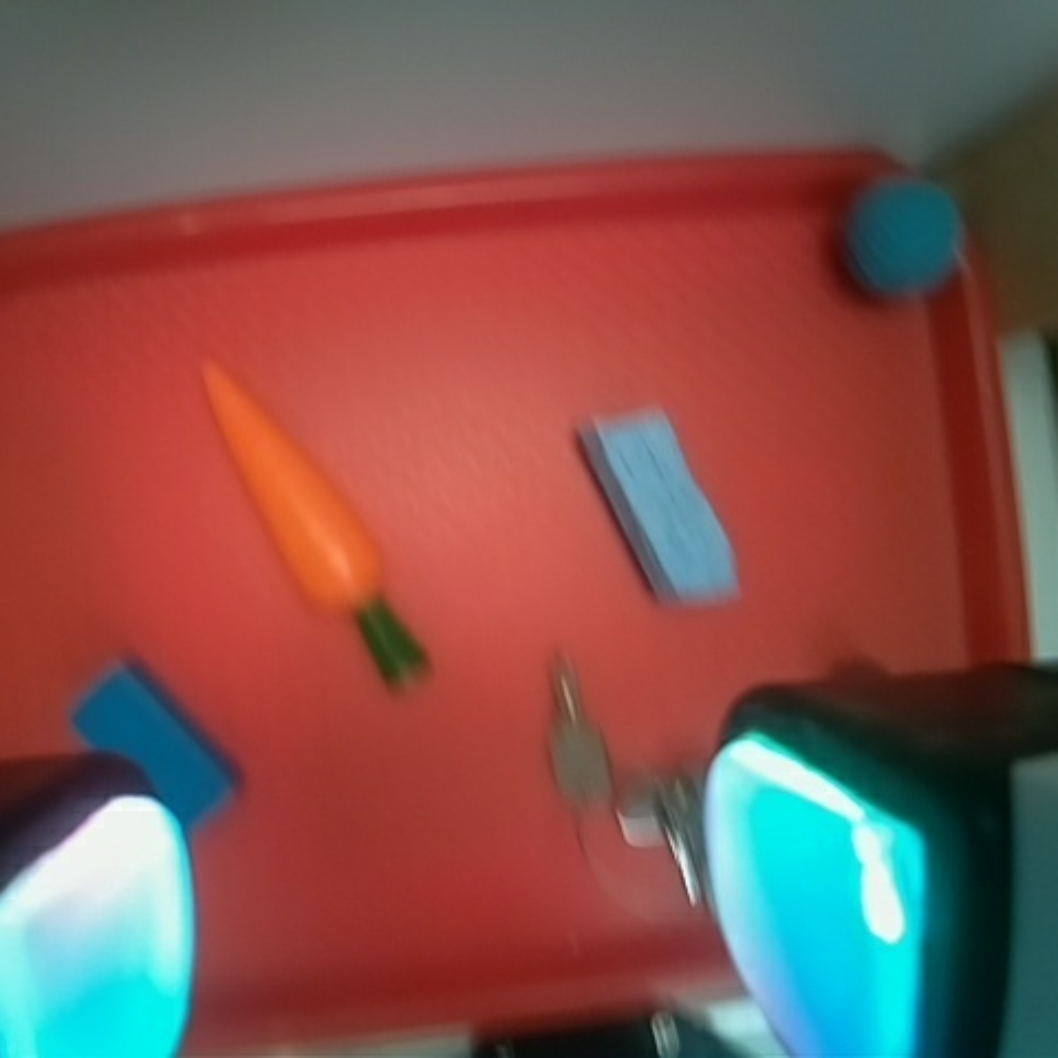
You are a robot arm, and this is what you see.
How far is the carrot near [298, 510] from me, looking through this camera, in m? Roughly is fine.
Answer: about 0.25 meters
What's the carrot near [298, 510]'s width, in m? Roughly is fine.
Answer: about 0.03 meters
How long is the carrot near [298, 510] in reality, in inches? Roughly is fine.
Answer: about 5 inches
